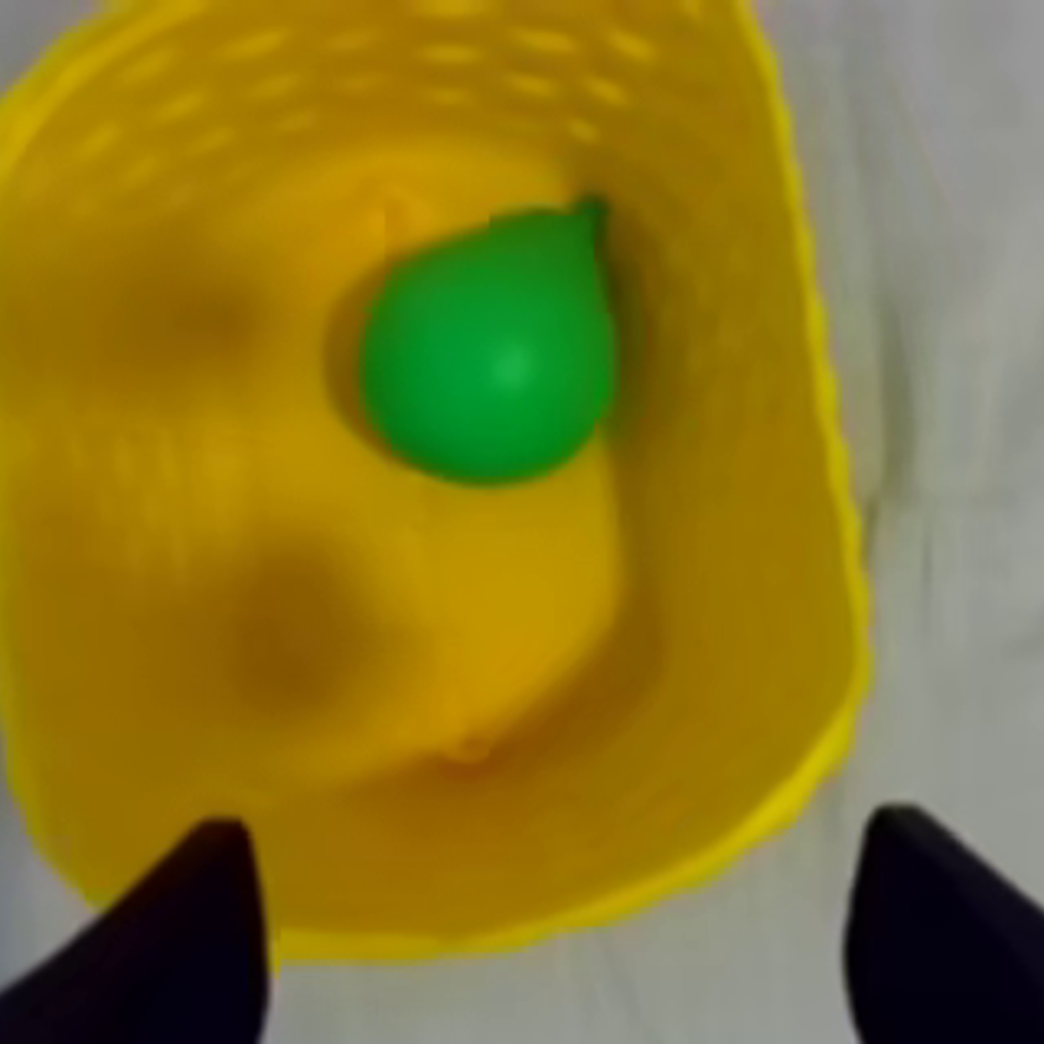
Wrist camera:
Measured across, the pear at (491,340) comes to 6.7 centimeters.
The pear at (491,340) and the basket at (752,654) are 10.2 centimeters apart.
